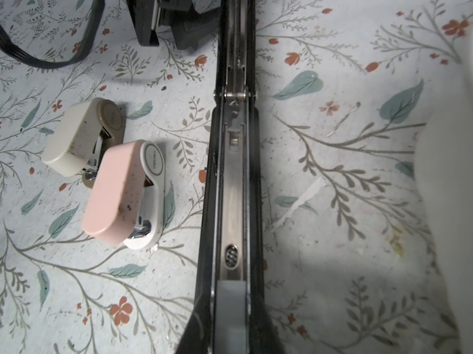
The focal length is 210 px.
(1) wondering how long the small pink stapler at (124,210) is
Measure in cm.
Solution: 6.2 centimetres
